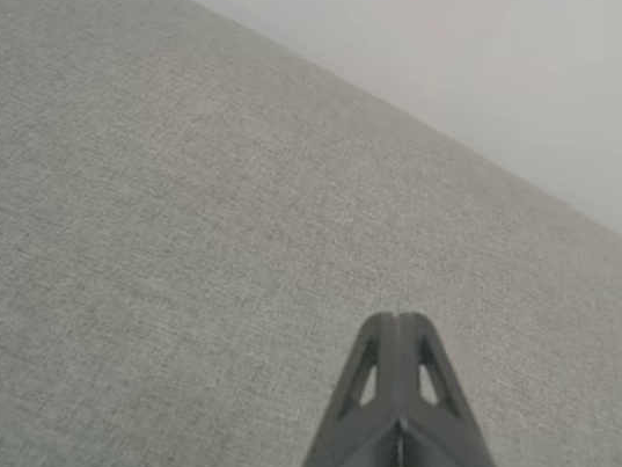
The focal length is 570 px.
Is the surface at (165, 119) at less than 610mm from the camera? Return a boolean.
true
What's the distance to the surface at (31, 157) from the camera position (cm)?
25.3cm
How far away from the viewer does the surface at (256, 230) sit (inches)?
10.3in
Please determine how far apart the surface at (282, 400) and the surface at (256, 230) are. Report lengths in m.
0.082m
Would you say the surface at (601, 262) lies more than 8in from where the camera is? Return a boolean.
true
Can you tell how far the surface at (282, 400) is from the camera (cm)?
20.7cm
